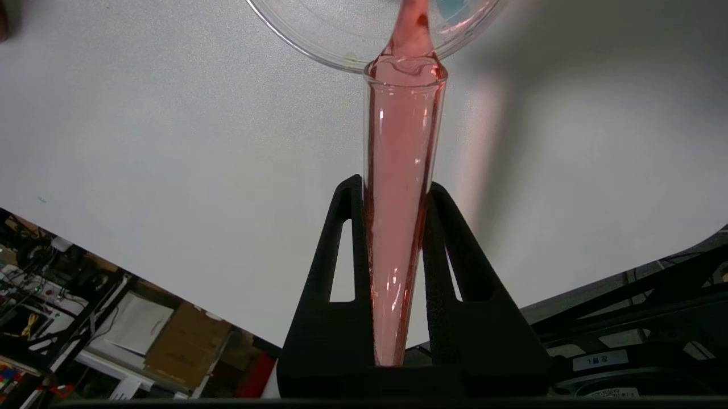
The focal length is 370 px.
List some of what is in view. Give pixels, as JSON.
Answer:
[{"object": "container", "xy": [318, 42]}]

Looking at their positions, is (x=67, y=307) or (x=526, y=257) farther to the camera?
(x=67, y=307)

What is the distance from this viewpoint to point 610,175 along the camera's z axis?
168mm

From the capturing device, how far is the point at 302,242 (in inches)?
10.67

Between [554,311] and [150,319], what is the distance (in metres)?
2.64

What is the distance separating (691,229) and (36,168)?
0.45 metres

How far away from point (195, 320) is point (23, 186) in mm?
2213

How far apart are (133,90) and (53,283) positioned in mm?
2713

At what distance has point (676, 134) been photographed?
0.15m

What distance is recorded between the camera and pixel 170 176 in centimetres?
25.8

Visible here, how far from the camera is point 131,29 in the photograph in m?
0.18

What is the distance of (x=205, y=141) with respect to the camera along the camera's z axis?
22.3cm

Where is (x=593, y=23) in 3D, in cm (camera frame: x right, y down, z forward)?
(8.3, -6.4, 12.9)

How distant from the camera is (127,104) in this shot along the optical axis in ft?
0.72

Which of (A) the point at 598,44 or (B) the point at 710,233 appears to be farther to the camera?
(B) the point at 710,233

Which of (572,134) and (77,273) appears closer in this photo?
(572,134)

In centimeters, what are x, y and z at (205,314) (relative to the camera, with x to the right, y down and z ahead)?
(-99.1, 72.2, 233.8)

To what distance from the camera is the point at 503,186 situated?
0.19 metres
